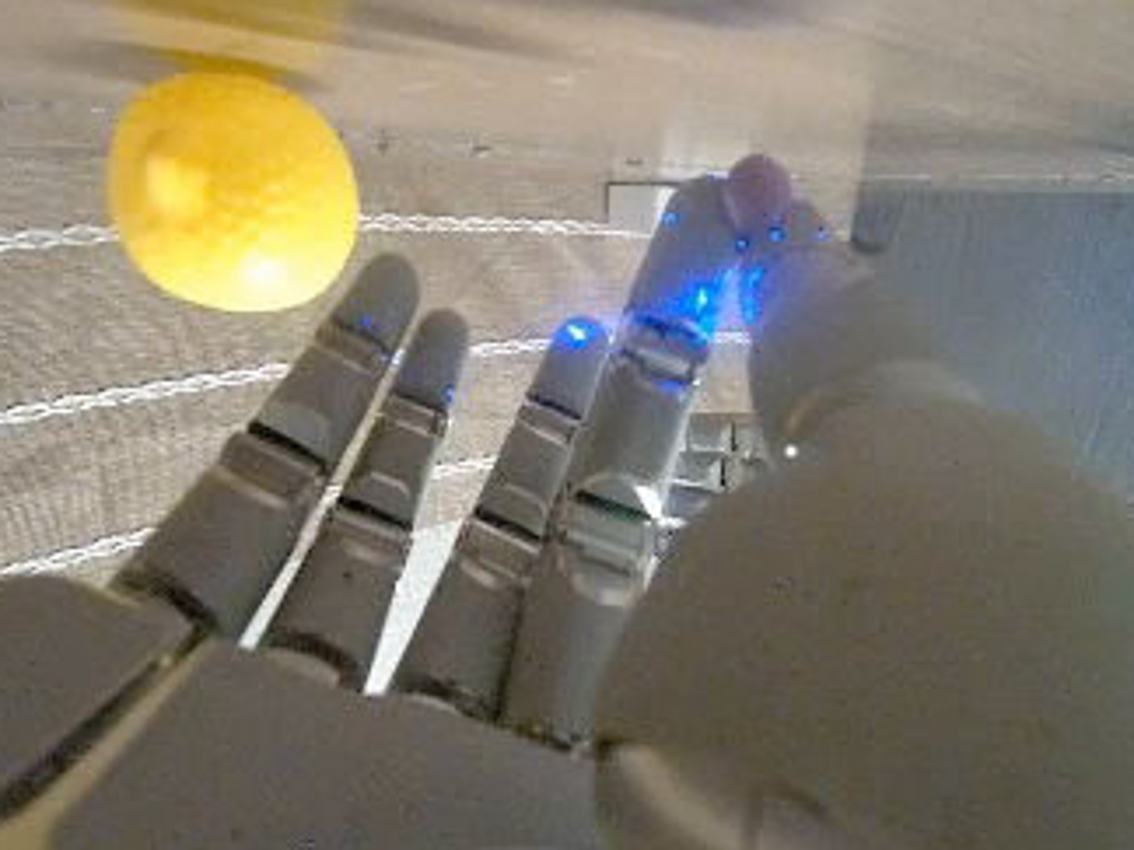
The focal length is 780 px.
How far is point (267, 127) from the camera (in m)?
0.188
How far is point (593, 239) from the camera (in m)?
0.773
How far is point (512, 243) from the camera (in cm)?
71.9
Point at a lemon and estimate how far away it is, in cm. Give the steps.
Pixel: (229, 162)
Edge pixels: (110, 192), (355, 192)
Apparent size = 355 - 110 = 245 px
Real size: about 5.9 cm
Distance = focal length * real size / apparent size = 780 * 5.9 / 245 = 18.8 cm
